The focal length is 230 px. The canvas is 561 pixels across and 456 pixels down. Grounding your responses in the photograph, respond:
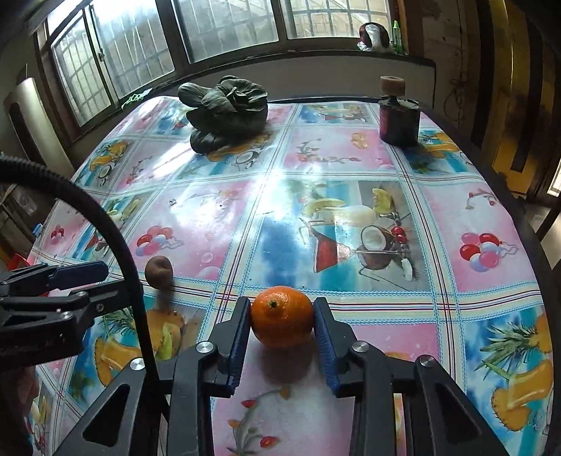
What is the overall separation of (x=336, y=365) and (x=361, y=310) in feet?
0.214

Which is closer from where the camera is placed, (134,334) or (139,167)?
(134,334)

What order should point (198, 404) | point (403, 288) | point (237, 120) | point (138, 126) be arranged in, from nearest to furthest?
1. point (198, 404)
2. point (403, 288)
3. point (237, 120)
4. point (138, 126)

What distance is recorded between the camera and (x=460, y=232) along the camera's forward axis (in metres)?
0.147

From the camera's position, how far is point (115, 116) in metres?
1.123

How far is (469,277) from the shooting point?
0.119 m

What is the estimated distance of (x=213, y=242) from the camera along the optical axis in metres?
0.185

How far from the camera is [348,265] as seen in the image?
149 mm

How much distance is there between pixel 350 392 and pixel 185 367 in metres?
0.057

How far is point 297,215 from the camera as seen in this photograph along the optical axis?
0.628 feet

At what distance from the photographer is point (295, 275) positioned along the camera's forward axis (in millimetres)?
150

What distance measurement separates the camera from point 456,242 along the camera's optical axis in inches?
5.58

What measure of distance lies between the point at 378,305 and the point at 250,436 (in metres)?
0.109

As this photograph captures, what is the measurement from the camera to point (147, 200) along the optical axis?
0.262 meters

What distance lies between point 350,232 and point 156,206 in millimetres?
220

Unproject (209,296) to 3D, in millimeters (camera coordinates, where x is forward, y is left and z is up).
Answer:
(149, 50, -48)

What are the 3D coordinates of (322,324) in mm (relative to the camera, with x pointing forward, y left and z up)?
(92, -19, -42)

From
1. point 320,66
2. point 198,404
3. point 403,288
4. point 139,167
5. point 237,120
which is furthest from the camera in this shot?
point 320,66

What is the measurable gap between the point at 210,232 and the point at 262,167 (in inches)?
4.23

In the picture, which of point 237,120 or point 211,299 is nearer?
point 211,299

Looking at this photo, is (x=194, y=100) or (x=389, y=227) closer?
(x=389, y=227)

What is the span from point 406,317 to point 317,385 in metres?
0.066

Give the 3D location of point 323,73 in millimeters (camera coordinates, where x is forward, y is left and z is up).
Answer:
(912, -212, 770)
